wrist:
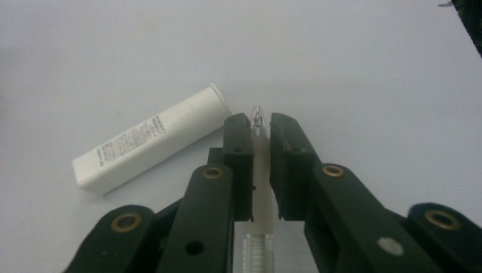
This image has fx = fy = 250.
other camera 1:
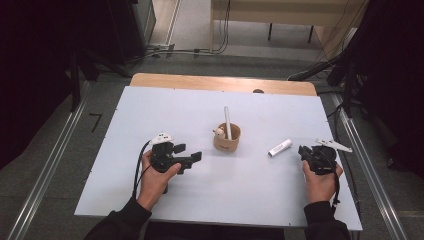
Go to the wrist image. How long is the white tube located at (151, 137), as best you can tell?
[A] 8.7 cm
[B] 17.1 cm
A
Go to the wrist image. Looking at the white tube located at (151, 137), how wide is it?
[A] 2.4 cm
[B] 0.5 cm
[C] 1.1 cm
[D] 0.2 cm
A
